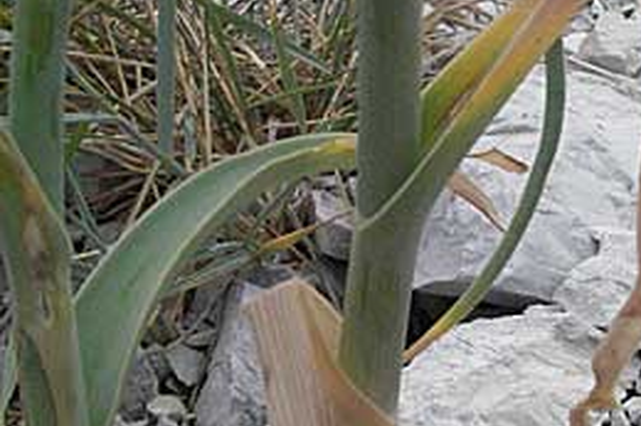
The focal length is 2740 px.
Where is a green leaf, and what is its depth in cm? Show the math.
Location: (171, 249)
Edges: (82, 365), (302, 136)
Apparent size = √((302 - 82)² + (365 - 136)²) = 318 px
Real size ≈ 7.7 cm
Depth = focal length × real size / apparent size = 2740 × 7.7 / 318 = 66.3 cm
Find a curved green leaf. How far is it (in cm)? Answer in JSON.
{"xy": [447, 94], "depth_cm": 66.1}
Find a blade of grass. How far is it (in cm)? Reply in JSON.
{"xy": [168, 18], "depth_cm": 80.5}
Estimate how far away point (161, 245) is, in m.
0.666
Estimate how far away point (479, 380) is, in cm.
114.7
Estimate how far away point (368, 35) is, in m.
0.650
